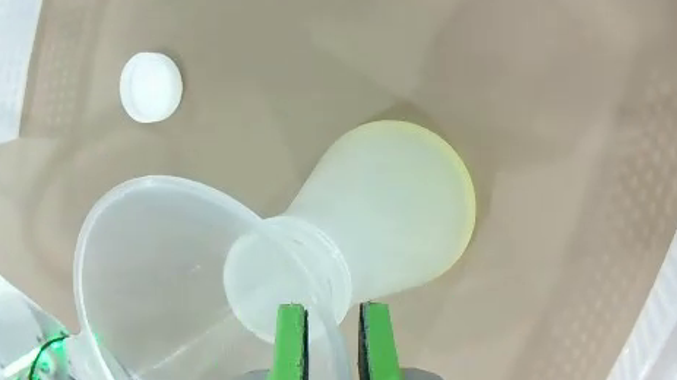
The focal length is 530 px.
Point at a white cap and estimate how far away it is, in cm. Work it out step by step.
Pixel: (151, 79)
Opposite edges: (151, 53), (151, 122)
Size in pixels = 122 − 53 = 69 px
True size ≈ 5.3 cm
Distance from the camera = focal length × true size / size in pixels = 530 × 5.3 / 69 = 40.7 cm
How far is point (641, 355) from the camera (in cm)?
24.3
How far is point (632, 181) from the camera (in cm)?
27.6
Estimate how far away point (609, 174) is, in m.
0.280
